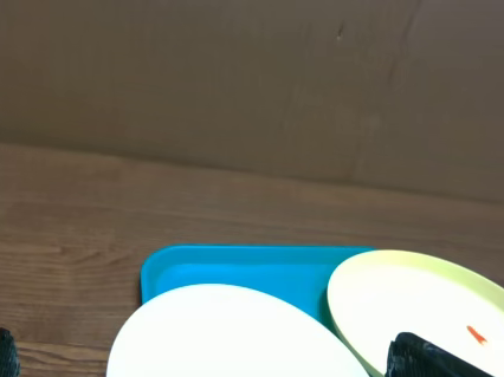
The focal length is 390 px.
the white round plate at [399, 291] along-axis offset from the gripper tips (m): 0.234
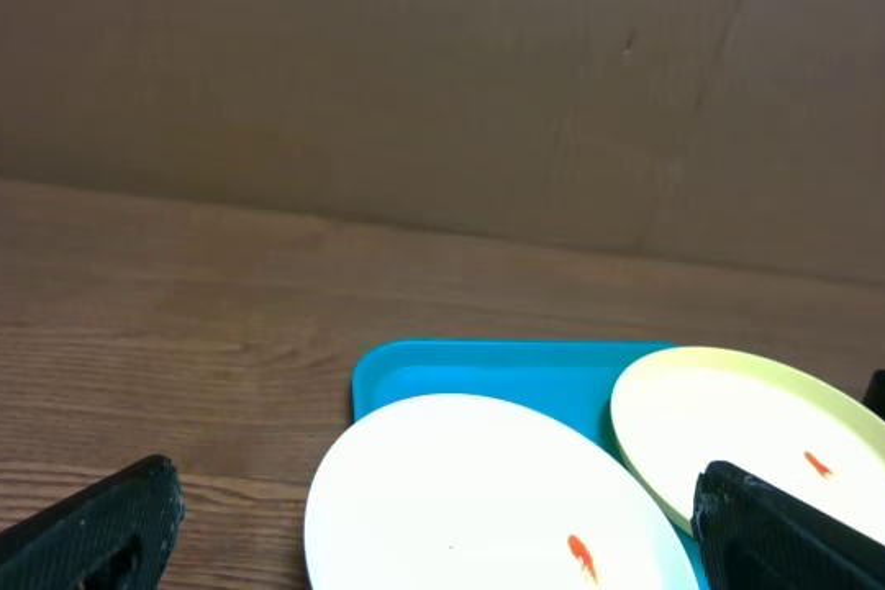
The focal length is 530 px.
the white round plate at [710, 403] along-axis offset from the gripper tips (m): 0.234
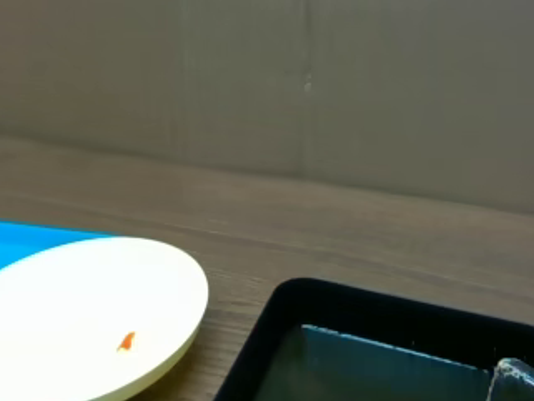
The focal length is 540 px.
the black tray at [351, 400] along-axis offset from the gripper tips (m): 0.173
